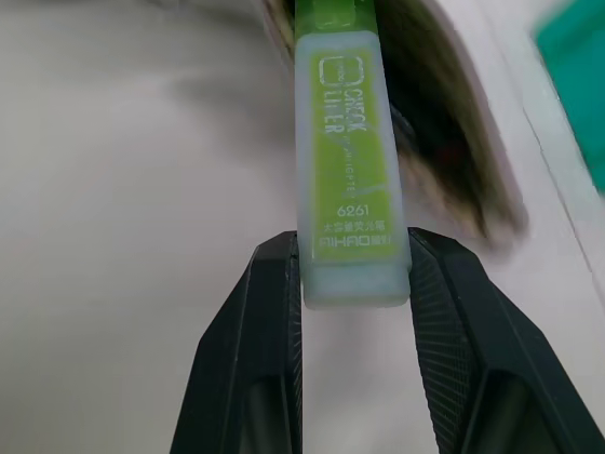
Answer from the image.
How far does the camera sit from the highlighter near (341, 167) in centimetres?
9.5 centimetres
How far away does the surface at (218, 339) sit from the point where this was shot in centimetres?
6.5 centimetres
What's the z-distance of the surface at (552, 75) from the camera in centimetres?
31.1 centimetres
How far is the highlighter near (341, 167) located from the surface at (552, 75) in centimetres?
29.8 centimetres
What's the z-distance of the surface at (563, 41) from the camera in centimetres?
29.9 centimetres
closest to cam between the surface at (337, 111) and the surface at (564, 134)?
The surface at (337, 111)
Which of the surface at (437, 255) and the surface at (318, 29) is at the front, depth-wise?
The surface at (437, 255)
